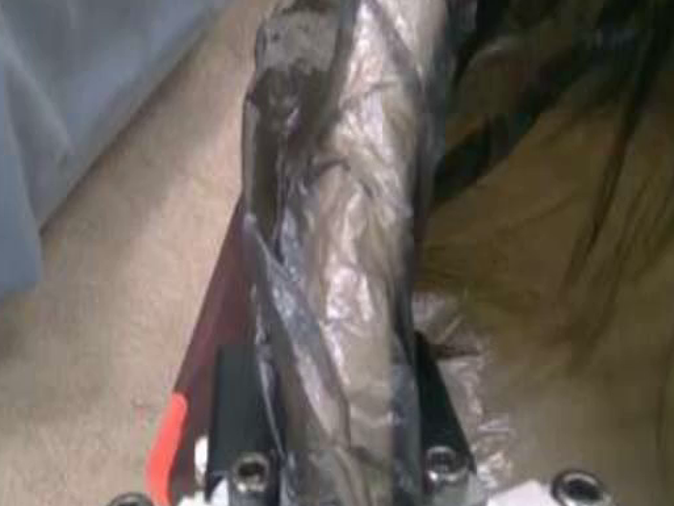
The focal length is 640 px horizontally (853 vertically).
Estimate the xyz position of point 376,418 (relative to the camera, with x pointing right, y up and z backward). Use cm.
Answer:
(0.6, -1.9, -9.9)

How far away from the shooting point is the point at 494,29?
183 mm

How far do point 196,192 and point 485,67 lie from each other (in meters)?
0.490

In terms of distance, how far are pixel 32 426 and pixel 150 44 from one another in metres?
0.234

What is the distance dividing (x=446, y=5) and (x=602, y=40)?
0.082 meters

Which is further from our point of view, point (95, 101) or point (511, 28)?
point (95, 101)

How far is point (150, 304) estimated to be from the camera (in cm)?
54.9

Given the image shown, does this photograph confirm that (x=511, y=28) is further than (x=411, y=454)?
Yes

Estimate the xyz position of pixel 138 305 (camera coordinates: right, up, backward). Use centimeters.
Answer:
(-17.2, -3.4, -54.4)

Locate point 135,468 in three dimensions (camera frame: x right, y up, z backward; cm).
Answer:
(-15.2, -12.2, -46.9)

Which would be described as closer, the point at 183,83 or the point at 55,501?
the point at 55,501

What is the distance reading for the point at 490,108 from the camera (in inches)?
7.74

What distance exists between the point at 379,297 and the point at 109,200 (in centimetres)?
54.2

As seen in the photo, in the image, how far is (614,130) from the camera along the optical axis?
20.9cm

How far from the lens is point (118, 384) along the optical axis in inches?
19.61

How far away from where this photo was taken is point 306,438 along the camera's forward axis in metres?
0.099

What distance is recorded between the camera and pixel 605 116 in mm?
207

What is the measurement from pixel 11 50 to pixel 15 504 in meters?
0.261

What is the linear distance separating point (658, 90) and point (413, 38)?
0.110 m

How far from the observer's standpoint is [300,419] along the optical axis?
101 millimetres

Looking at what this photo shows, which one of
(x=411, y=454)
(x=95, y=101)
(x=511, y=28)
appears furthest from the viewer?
(x=95, y=101)

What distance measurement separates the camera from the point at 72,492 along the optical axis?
1.466 feet

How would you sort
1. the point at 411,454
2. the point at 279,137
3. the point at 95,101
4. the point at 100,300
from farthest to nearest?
the point at 100,300, the point at 95,101, the point at 279,137, the point at 411,454
